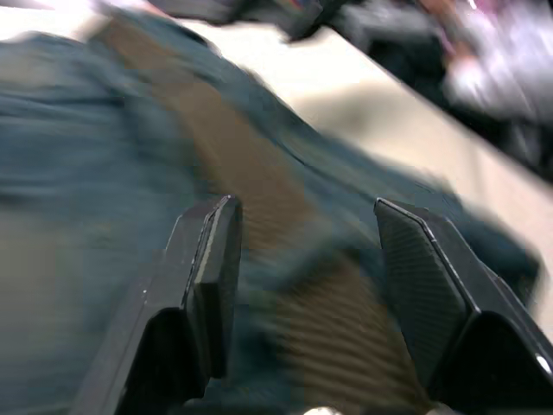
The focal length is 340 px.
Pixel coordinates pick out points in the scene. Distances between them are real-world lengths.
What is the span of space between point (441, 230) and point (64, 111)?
0.715 feet

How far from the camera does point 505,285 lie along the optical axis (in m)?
0.058

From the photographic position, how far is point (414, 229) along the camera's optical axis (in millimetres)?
70

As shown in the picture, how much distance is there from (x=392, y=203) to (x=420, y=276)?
2.2cm

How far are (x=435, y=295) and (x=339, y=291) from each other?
0.035 metres

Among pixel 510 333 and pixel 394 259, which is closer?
pixel 510 333

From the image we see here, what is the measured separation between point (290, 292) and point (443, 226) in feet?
0.138

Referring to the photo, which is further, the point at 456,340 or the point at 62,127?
the point at 62,127

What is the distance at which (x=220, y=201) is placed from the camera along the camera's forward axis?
0.077m

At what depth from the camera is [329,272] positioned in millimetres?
97

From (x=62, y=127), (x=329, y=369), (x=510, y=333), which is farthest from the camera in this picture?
(x=62, y=127)

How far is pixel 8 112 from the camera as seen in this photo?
189 mm

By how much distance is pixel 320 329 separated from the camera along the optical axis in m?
0.086

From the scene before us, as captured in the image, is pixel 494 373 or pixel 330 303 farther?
pixel 330 303

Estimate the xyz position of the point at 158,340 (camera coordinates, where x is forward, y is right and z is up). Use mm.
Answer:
(53, -18, -21)

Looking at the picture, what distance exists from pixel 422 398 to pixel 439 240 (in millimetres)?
34

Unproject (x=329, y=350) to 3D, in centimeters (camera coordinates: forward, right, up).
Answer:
(8.4, 1.3, -3.5)

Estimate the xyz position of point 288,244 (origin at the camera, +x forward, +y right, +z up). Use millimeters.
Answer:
(104, 4, -11)

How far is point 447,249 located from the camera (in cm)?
6.3

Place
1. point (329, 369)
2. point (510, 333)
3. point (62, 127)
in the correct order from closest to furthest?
point (510, 333), point (329, 369), point (62, 127)

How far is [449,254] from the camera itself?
0.062 meters

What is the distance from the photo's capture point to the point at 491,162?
0.237 m
